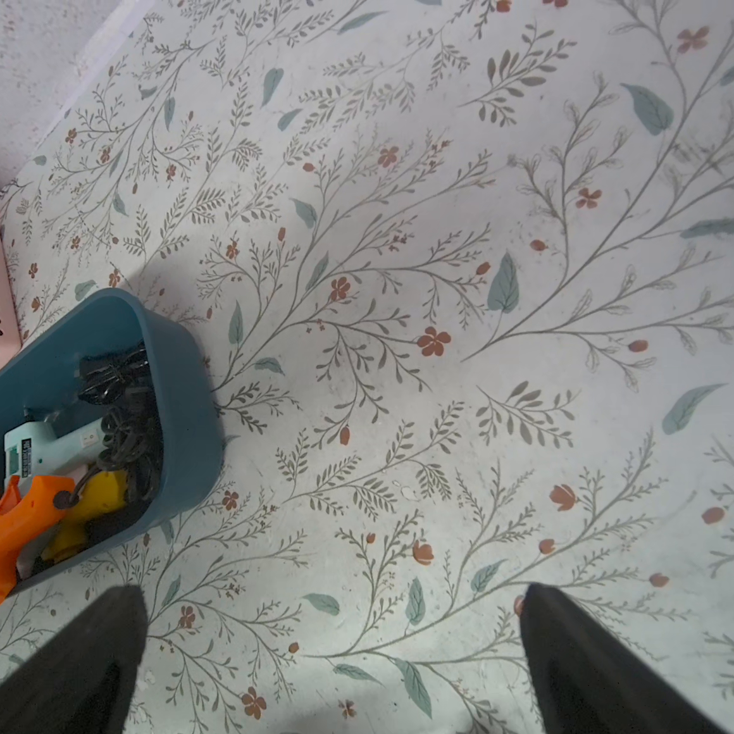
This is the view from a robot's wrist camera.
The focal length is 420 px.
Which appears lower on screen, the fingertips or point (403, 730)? Point (403, 730)
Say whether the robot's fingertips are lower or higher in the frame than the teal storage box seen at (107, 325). Lower
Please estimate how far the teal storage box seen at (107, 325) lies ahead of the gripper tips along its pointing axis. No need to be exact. 10 in
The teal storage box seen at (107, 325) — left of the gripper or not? Yes
